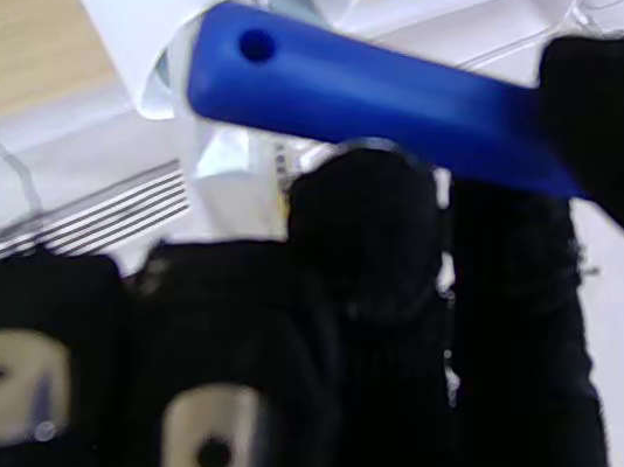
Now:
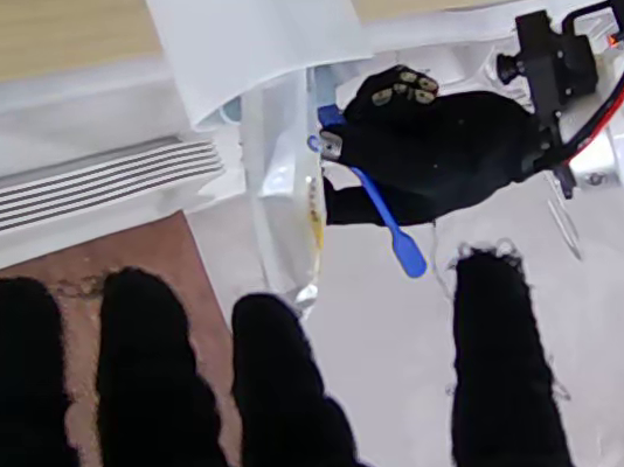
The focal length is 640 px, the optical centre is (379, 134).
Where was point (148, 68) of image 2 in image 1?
hidden
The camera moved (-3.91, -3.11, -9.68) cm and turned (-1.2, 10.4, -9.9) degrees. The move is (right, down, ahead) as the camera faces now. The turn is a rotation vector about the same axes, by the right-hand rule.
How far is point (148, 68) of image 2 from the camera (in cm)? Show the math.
In image 1: hidden, so can't triangulate
Depth ~ 57.1 cm
